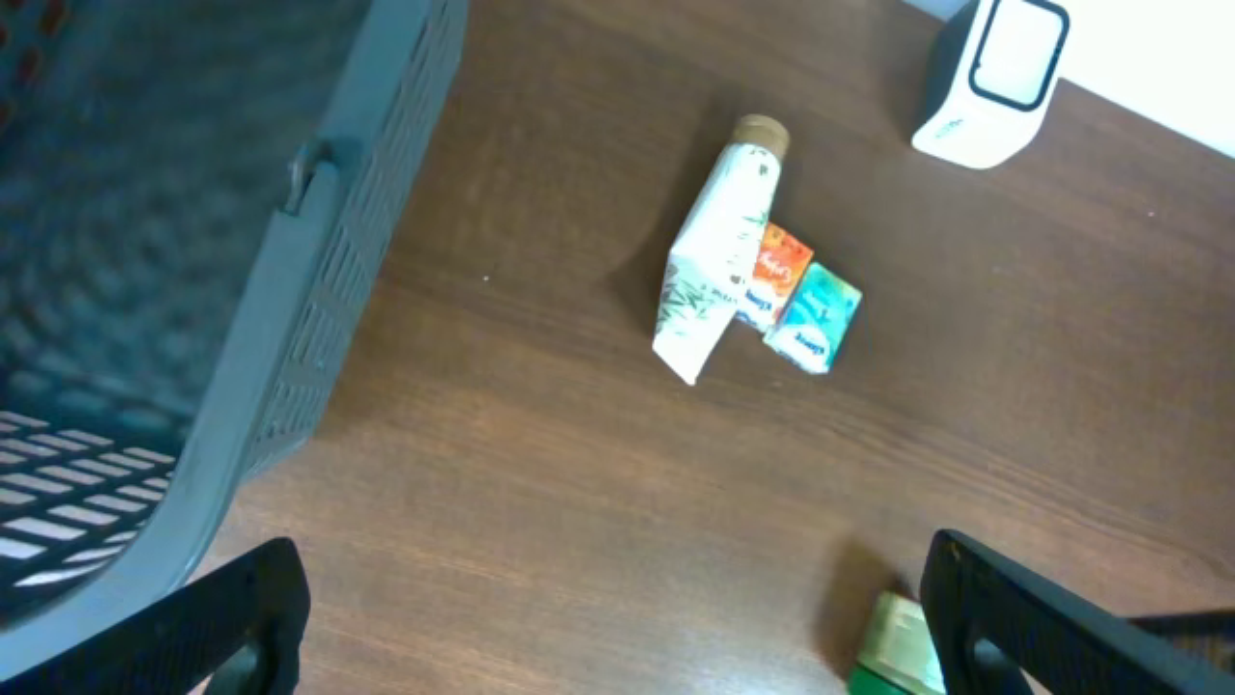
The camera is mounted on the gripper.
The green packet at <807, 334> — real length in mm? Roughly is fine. 78
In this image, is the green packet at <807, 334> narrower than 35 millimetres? no
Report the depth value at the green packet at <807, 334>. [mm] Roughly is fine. 488
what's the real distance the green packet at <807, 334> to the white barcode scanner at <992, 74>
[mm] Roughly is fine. 271
